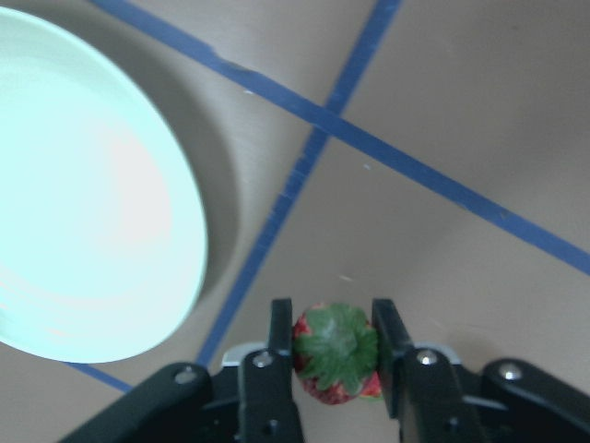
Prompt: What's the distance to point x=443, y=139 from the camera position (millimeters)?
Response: 207 mm

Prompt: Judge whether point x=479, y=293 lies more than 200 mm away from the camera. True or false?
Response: true

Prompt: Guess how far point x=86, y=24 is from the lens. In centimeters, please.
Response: 20.7 cm

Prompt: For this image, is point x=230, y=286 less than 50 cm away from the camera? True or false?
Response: true

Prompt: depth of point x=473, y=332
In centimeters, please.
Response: 24.8 cm

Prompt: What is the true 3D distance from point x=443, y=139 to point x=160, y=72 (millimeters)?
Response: 142 mm

